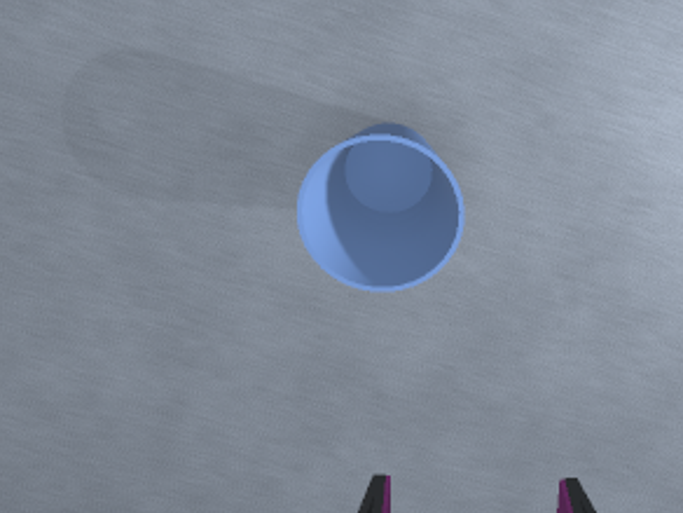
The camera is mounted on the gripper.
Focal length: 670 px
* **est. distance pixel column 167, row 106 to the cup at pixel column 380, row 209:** 15 cm
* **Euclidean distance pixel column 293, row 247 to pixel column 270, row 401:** 13 cm
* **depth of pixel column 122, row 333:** 52 cm
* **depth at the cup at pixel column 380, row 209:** 45 cm
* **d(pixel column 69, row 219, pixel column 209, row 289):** 10 cm
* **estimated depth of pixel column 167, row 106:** 44 cm
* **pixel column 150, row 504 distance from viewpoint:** 58 cm
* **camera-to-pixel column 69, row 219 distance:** 48 cm
